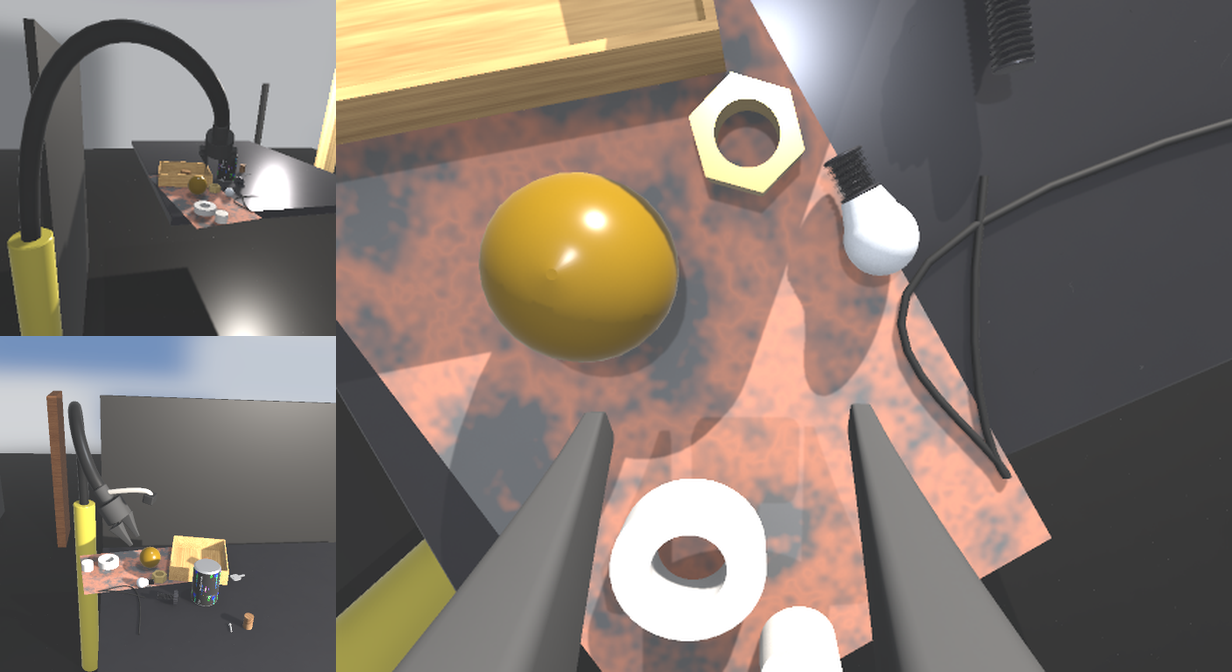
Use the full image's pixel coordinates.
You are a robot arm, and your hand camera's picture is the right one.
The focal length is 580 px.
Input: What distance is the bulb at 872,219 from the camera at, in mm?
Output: 217 mm
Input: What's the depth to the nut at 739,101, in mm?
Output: 217 mm
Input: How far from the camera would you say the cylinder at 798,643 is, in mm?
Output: 246 mm
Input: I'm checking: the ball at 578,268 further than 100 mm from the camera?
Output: yep
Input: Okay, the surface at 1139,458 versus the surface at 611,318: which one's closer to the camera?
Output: the surface at 611,318
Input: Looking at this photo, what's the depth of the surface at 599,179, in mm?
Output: 193 mm
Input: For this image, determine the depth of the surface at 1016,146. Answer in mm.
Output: 242 mm
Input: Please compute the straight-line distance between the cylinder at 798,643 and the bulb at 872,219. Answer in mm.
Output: 178 mm
